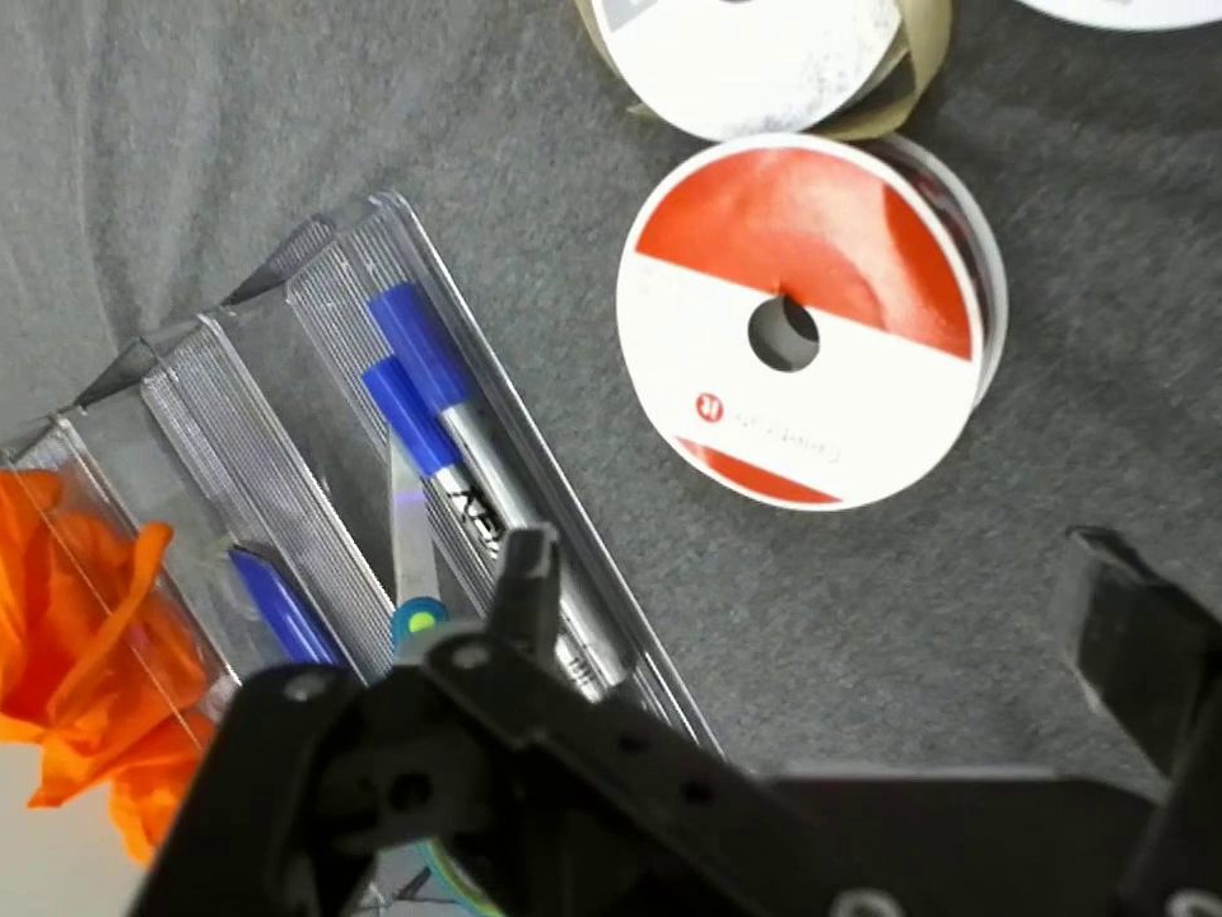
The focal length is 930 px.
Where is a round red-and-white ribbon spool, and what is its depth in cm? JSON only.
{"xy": [842, 361], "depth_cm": 23.5}
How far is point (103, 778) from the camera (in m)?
0.379
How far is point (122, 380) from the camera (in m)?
0.386
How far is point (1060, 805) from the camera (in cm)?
9.2
